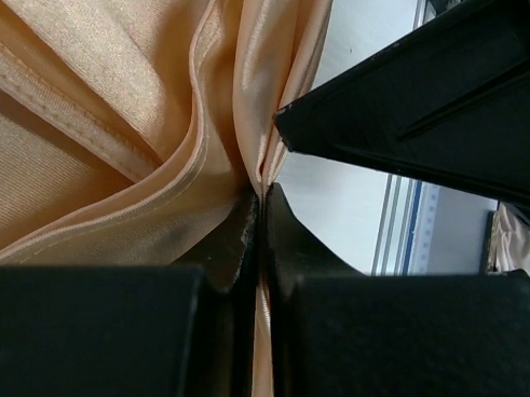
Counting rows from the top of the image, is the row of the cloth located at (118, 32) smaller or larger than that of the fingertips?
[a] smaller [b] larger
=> a
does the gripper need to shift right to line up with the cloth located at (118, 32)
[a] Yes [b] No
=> b
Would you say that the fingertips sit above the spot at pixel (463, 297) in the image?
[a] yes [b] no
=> a
